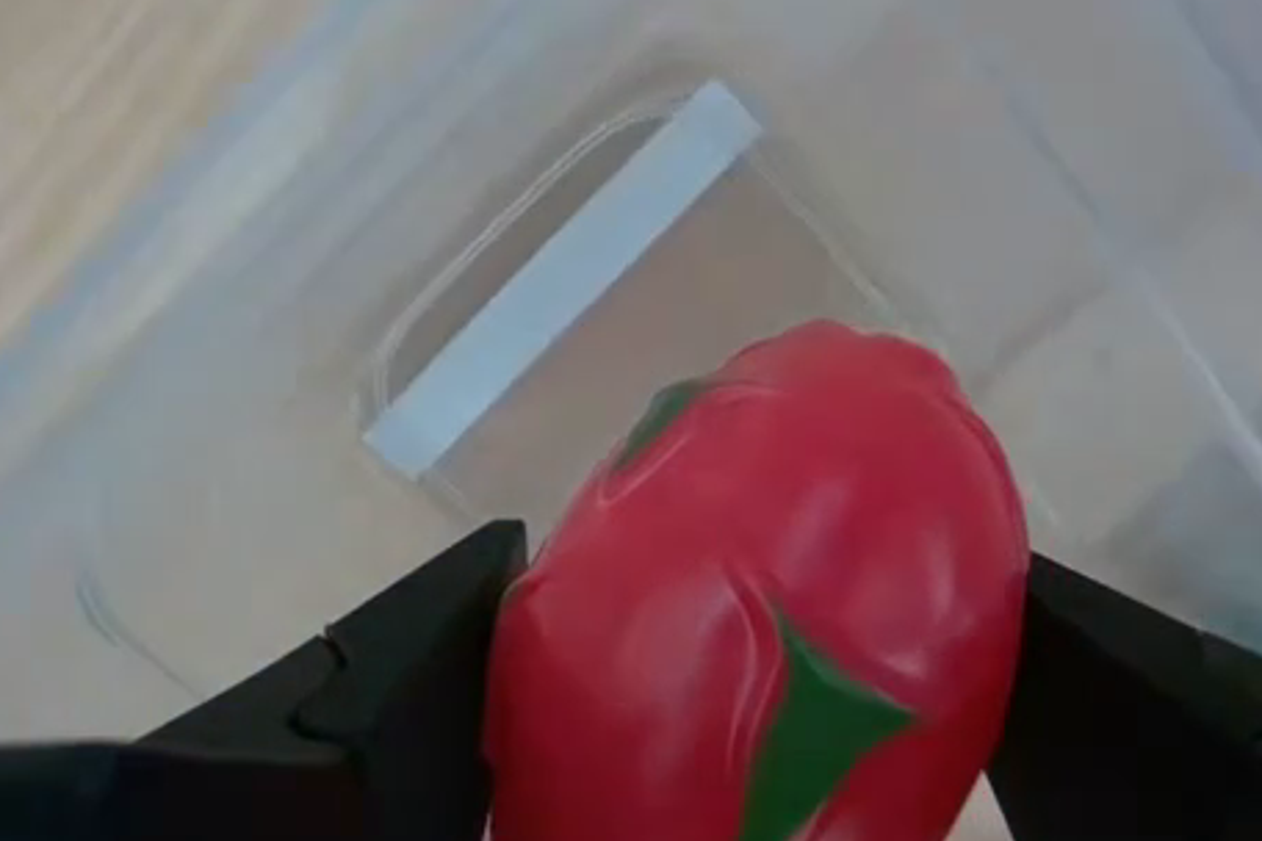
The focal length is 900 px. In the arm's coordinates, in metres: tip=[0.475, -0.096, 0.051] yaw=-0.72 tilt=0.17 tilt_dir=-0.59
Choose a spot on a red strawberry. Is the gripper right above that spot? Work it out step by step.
Red strawberry: at (759, 640)
Going straight down, the gripper lands at: (740, 568)
Offset right in the image: about -0.007 m, ignoring height (the point only appears right of the landing spot because of the viewpoint)
Offset up in the image: about 0.013 m, ignoring height (the point only appears below the landing spot because of the viewpoint)
Image right, in the arm's axes = (cos(yaw), sin(yaw)) = (cos(-0.72), sin(-0.72)) = (0.752, -0.659)
Image up, in the arm's axes = (-sin(yaw), cos(yaw)) = (0.659, 0.752)
Move = offset right * image right + offset up * image up = -0.007 * (0.752, -0.659) + 0.013 * (0.659, 0.752) = (0.003, 0.014) m
Goal = tip + move = (0.475, -0.096) + (0.003, 0.014) = (0.478, -0.082) m
Distance to move = sqrt(0.003^2 + 0.014^2) = 0.014 m
Lined up (within 0.02 m)? 0.014 < 0.02, so yes
